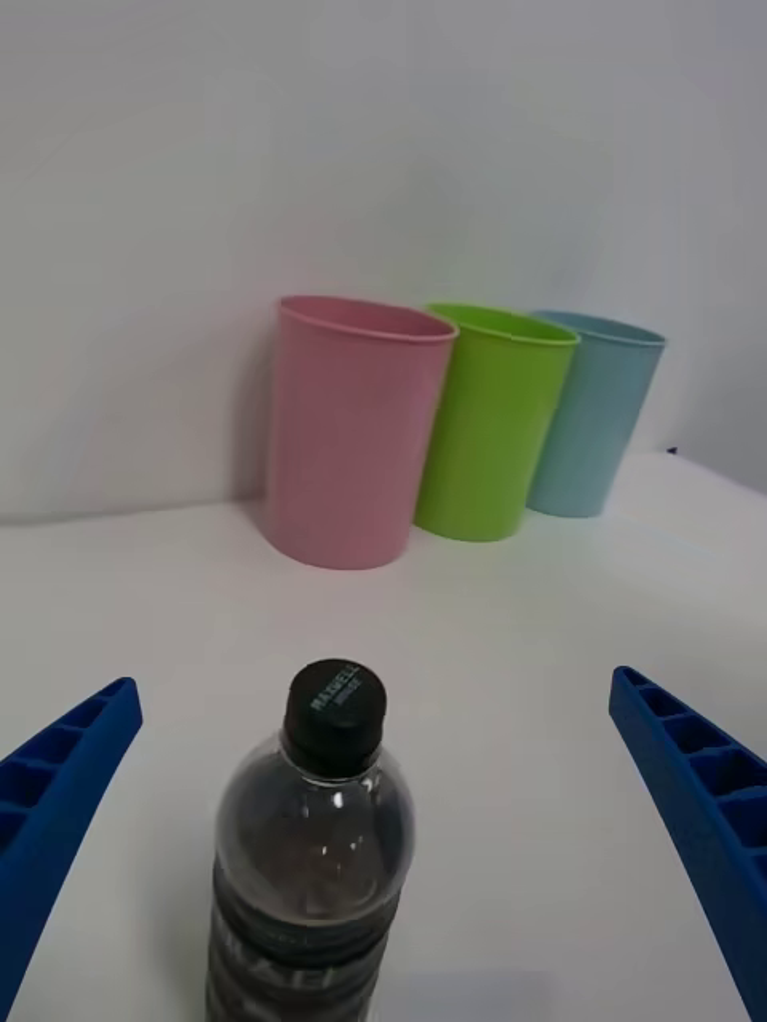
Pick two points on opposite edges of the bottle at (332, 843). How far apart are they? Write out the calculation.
True size ≈ 6.6 cm
Edges: (214, 836), (412, 849)
Apparent size = √((412 − 214)² + (849 − 836)²) = 198 px
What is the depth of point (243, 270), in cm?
57.8
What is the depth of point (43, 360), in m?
0.53
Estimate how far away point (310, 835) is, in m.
0.19
